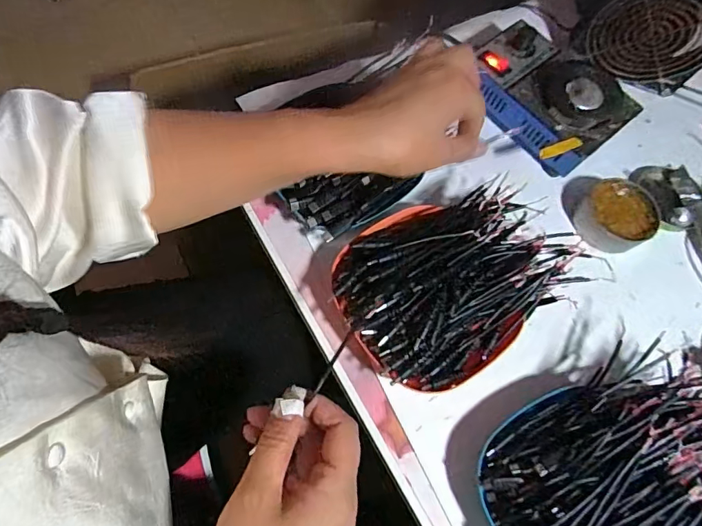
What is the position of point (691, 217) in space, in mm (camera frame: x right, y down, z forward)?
(309, -43, 480)

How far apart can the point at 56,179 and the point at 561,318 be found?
40.4 cm

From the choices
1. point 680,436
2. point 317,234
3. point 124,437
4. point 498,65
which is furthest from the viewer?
point 498,65

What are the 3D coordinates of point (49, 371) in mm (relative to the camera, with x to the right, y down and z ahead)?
(-162, 58, 246)

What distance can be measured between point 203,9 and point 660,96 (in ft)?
4.178

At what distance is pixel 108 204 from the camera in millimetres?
288

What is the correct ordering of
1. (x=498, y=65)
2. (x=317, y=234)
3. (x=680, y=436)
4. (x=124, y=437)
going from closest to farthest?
(x=124, y=437), (x=680, y=436), (x=317, y=234), (x=498, y=65)

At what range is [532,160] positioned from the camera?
0.492 m

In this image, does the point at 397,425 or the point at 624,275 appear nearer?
the point at 397,425

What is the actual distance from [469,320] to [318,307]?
120 mm

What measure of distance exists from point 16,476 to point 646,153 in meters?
0.582

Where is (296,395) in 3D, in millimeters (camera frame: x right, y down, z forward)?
(-35, 82, 303)

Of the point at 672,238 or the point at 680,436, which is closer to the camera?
the point at 680,436

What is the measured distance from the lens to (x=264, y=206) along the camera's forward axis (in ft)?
1.406

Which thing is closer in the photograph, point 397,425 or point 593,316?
point 397,425

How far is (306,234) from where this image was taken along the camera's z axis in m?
0.430

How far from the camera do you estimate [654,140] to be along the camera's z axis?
526 millimetres

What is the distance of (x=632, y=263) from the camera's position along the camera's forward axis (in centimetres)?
46.8

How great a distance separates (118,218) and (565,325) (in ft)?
1.200

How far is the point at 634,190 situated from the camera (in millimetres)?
470

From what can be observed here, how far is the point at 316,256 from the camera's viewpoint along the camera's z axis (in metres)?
0.421

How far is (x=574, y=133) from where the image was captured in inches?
18.10

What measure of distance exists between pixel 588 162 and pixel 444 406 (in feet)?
0.937
